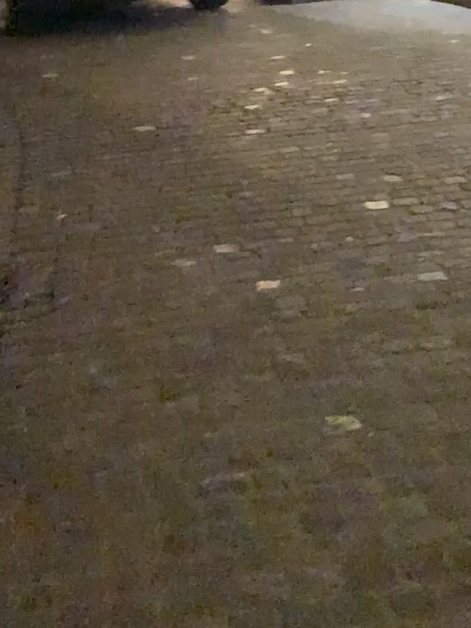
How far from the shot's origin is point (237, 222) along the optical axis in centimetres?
447

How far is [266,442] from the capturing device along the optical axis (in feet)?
9.63

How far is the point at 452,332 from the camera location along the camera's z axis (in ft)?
11.3

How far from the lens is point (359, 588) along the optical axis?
93.6 inches

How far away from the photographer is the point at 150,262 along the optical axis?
4133 mm

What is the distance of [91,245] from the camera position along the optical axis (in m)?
4.32

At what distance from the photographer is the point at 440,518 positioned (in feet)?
8.46
